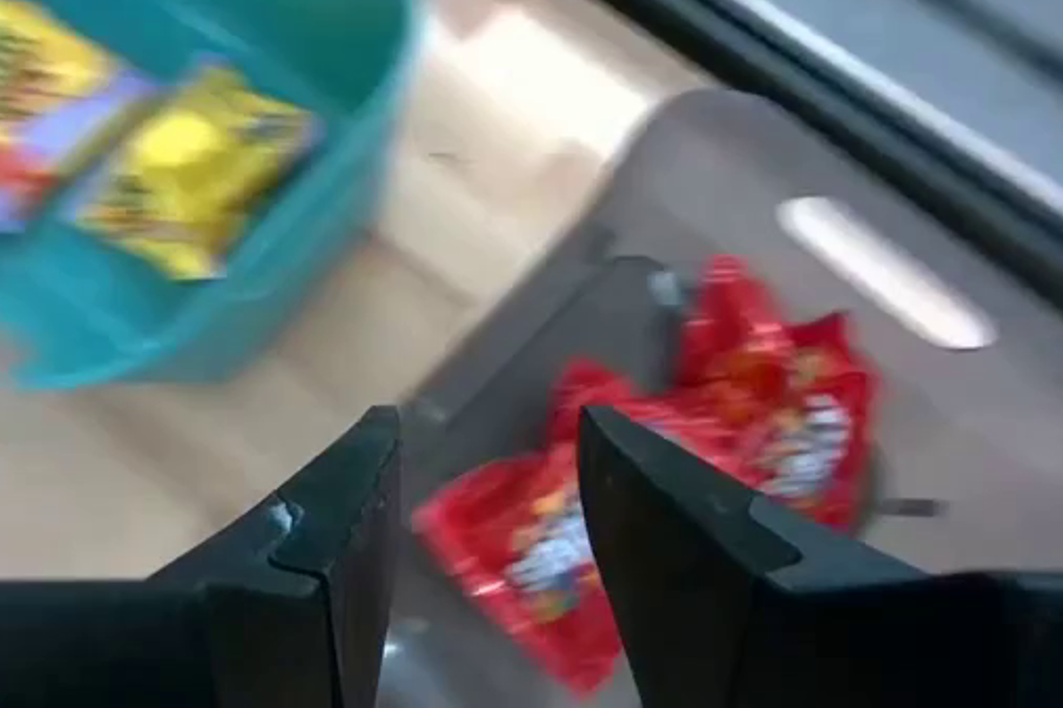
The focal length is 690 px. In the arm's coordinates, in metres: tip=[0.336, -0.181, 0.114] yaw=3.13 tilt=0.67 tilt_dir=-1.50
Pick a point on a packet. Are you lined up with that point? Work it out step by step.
Packet: pixel (9, 97)
Going straight down, the gripper lands at: (500, 491)
Error right in the picture ≈ -0.170 m
Error up in the picture ≈ 0.134 m
Picture right, in the arm's axes = (cos(yaw), sin(yaw)) = (cos(3.13), sin(3.13)) = (-1.000, 0.012)
Picture up, in the arm's axes = (-sin(yaw), cos(yaw)) = (-0.012, -1.000)
Move = error right · picture right + error up · picture up = -0.170 · (-1.000, 0.012) + 0.134 · (-0.012, -1.000) = (0.168, -0.136) m
New position = tip + move = (0.336, -0.181) + (0.168, -0.136) = (0.504, -0.317) m
Distance to move = √(0.168² + (-0.136)²) = 0.216 m
Lined up (within 0.02 m)? 0.216 ≥ 0.02, so no
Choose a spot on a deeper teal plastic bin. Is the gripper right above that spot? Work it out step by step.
Deeper teal plastic bin: pixel (303, 13)
Going straight down, the gripper lands at: (500, 491)
Error right in the picture ≈ -0.062 m
Error up in the picture ≈ 0.153 m
Picture right, in the arm's axes = (cos(yaw), sin(yaw)) = (cos(3.13), sin(3.13)) = (-1.000, 0.012)
Picture up, in the arm's axes = (-sin(yaw), cos(yaw)) = (-0.012, -1.000)
Move = error right · picture right + error up · picture up = -0.062 · (-1.000, 0.012) + 0.153 · (-0.012, -1.000) = (0.060, -0.154) m
New position = tip + move = (0.336, -0.181) + (0.060, -0.154) = (0.396, -0.335) m
Distance to move = √(0.060² + (-0.154)²) = 0.165 m
Lined up (within 0.02 m)? 0.165 ≥ 0.02, so no
